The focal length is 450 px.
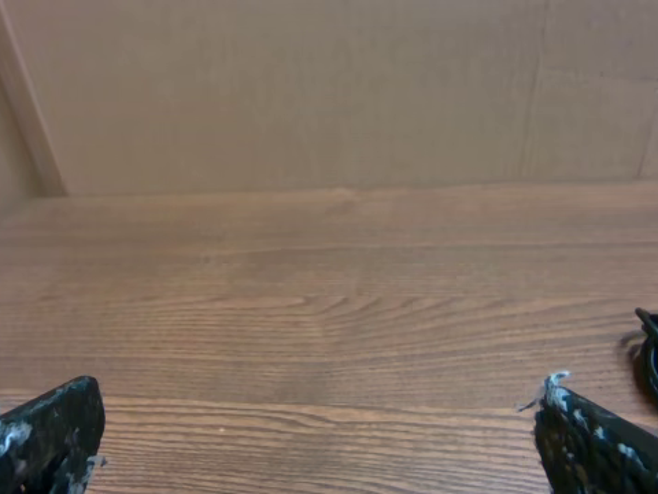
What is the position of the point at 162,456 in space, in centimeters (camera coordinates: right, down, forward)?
(-10.6, 13.3, 28.1)

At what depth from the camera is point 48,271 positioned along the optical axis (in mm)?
498

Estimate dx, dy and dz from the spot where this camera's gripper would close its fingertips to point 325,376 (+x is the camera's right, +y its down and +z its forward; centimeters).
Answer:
(-0.1, 6.2, 23.3)

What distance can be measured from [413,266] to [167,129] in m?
0.402

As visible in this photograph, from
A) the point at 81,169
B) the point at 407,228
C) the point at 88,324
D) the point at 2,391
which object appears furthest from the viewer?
the point at 81,169

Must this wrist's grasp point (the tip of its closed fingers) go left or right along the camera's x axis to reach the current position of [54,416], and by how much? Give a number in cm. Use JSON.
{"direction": "left", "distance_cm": 4.7}

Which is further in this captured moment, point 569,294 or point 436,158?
point 436,158

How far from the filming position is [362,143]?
23.51 inches

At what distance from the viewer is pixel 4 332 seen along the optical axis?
1.336ft

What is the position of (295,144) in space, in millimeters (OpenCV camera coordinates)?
(-46, -140, 610)

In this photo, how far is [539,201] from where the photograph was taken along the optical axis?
0.541 metres

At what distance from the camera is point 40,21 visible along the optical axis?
22.51 inches

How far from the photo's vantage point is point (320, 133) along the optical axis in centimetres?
59.8

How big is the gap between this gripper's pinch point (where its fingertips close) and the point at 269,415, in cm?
22.5

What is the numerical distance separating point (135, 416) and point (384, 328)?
0.198 m

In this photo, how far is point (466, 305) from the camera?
0.383 m

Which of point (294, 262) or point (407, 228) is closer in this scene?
point (294, 262)

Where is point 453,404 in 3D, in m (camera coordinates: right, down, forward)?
(0.083, 0.105, 0.297)

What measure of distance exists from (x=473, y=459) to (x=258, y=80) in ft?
1.620

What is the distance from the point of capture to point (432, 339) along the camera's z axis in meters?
0.352

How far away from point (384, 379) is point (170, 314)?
0.207 metres

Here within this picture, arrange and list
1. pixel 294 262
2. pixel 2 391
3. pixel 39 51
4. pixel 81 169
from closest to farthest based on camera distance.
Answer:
pixel 2 391
pixel 294 262
pixel 39 51
pixel 81 169

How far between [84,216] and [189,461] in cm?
47.1

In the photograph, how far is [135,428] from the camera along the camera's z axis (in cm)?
30.1

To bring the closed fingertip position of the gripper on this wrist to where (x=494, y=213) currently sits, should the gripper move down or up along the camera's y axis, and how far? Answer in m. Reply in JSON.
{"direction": "up", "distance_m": 0.073}

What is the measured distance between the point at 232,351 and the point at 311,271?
126mm
